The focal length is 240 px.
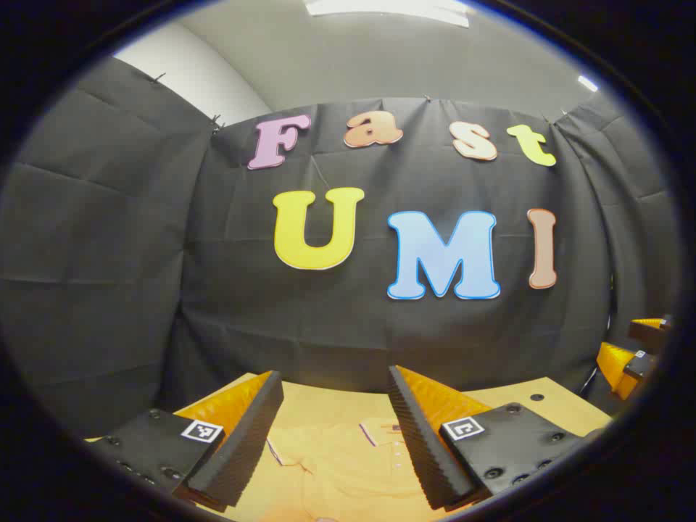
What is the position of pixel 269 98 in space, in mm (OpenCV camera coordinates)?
(-759, -1898, 1702)

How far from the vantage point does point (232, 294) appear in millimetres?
811

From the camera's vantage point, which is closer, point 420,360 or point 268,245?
point 420,360

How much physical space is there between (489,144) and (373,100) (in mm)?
568

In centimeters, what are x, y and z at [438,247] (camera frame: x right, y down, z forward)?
(28.2, -4.8, 68.0)

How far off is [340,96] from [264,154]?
1.462 m

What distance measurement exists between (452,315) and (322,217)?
0.570 meters

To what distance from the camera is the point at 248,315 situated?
0.788 meters

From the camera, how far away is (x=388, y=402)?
1.918 feet

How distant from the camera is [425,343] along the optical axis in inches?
25.91

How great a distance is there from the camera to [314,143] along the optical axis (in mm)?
847

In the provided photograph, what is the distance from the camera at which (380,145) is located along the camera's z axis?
2.590 feet

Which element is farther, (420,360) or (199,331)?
(199,331)

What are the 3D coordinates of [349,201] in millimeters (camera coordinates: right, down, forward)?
(6, -238, 786)

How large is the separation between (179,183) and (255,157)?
0.419 m

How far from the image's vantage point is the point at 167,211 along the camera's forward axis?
80.5 centimetres

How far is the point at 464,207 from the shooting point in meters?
0.677

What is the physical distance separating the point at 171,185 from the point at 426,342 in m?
1.297

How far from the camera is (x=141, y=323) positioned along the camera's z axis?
625 millimetres

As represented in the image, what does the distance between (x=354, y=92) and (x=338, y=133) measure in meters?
1.348

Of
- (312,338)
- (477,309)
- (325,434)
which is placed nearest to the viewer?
(325,434)

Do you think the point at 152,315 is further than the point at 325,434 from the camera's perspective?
Yes

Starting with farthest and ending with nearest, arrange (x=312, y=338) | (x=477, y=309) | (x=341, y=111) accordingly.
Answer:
(x=341, y=111) → (x=312, y=338) → (x=477, y=309)
